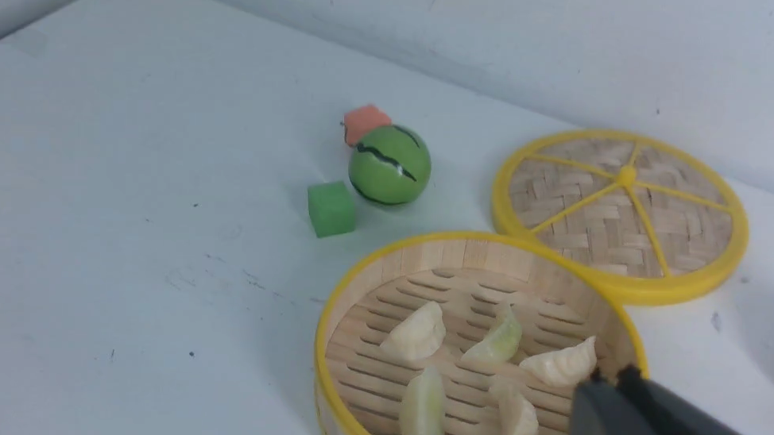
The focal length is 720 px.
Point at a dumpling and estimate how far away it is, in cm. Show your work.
Pixel: (561, 367)
Edges: (535, 376), (596, 356)
Span in the image = sqrt((596 - 535)**2 + (376 - 356)**2) = 64 px
Real span ~ 4.4 cm
Distance from the camera = focal length * real span / span in the image = 720 * 4.4 / 64 = 49.5 cm
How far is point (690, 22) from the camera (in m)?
0.649
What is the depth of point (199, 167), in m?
0.732
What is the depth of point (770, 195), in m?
0.683
